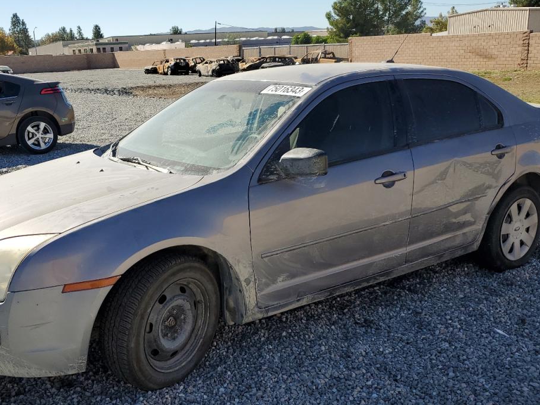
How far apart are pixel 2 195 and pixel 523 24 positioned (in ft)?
149

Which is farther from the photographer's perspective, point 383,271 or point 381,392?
point 383,271

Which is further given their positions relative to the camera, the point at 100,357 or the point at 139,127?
the point at 139,127

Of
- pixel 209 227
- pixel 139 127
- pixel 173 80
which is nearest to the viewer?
pixel 209 227

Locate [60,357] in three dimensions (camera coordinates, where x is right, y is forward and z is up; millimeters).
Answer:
(-1067, 2912, -790)

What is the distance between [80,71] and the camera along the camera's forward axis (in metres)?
52.8

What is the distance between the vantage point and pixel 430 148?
4243 mm

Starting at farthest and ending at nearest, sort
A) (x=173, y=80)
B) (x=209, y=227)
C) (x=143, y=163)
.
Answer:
(x=173, y=80) → (x=143, y=163) → (x=209, y=227)

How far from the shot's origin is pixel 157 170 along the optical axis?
146 inches

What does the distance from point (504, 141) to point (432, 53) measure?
31354mm

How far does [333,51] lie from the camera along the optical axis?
46.6 meters

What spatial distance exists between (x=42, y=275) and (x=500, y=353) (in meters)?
2.76

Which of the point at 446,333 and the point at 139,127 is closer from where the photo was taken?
the point at 446,333

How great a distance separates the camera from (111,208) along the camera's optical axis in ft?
10.2

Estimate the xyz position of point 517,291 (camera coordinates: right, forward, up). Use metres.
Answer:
(1.89, 4.60, -0.68)

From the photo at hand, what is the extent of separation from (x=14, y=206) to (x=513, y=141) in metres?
3.69

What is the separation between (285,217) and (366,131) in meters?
0.93

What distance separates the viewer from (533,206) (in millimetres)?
5002

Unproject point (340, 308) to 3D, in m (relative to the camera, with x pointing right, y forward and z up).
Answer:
(0.51, 4.31, -0.77)

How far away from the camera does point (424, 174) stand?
415 centimetres

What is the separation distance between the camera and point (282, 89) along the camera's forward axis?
13.1ft

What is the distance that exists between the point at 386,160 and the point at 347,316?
1.12 meters

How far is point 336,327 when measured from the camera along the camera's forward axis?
4023mm
